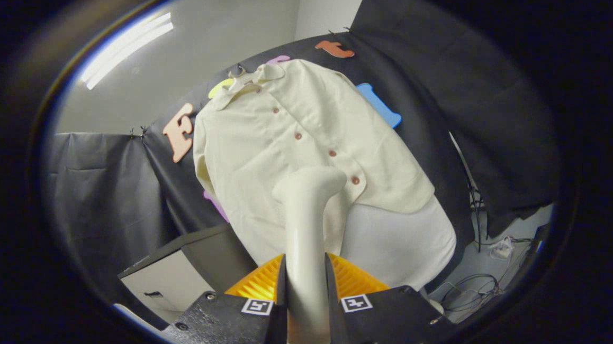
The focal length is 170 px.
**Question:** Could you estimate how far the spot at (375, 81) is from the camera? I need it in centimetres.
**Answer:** Approximately 75.4 centimetres

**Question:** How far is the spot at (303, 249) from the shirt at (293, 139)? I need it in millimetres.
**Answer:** Approximately 272 millimetres

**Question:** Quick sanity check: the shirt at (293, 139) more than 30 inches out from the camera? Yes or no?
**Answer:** No

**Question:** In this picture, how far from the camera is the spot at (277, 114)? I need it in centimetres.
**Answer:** Approximately 37.0 centimetres

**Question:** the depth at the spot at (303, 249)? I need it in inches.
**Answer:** Approximately 4.5 inches

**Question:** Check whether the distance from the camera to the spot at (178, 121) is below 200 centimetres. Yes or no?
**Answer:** Yes

